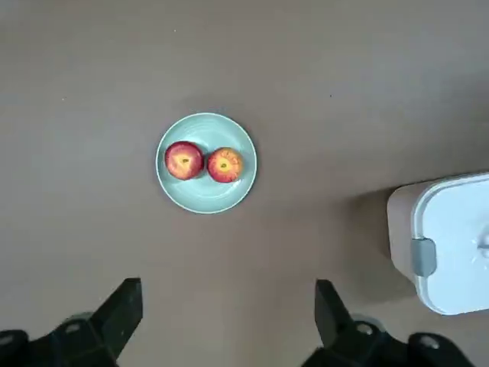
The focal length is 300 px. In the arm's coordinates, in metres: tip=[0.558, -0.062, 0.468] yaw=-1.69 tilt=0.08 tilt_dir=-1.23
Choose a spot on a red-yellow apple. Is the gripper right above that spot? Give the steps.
Red-yellow apple: at (184, 157)
Going straight down, the gripper lands at: (229, 192)
Error right in the picture ≈ -0.081 m
Error up in the picture ≈ 0.071 m
Picture right, in the arm's axes = (cos(yaw), sin(yaw)) = (cos(-1.69), sin(-1.69)) = (-0.119, -0.993)
Picture up, in the arm's axes = (-sin(yaw), cos(yaw)) = (0.993, -0.119)
Move = error right · picture right + error up · picture up = -0.081 · (-0.119, -0.993) + 0.071 · (0.993, -0.119) = (0.080, 0.072) m
Goal = tip + move = (0.558, -0.062) + (0.080, 0.072) = (0.638, 0.010) m
Length of the move = √(0.080² + 0.072²) = 0.108 m
Lined up (within 0.02 m)? 0.108 ≥ 0.02, so no
